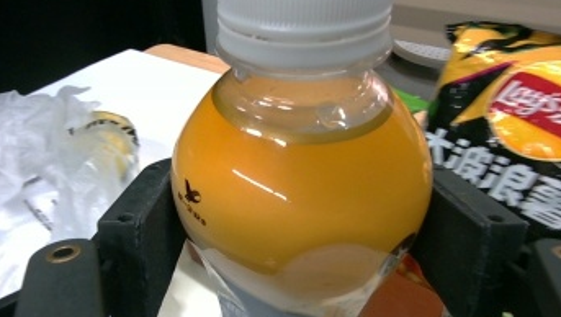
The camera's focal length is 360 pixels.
Please tell me the depth of the point at (x=62, y=102) as seen from the camera.
289 millimeters
What's the z-distance of the point at (x=327, y=115) from the camera?
67 millimeters
What's the camera's distance to the white cap seen at (x=306, y=4)?
57 millimeters
Find the depth of the point at (x=190, y=141).
75 millimeters
Of the point at (x=414, y=71) and the point at (x=452, y=151), which one is farther from the camera?
the point at (x=414, y=71)
Which one is farther, camera-wise: the point at (x=502, y=66) or the point at (x=367, y=44)?
the point at (x=502, y=66)
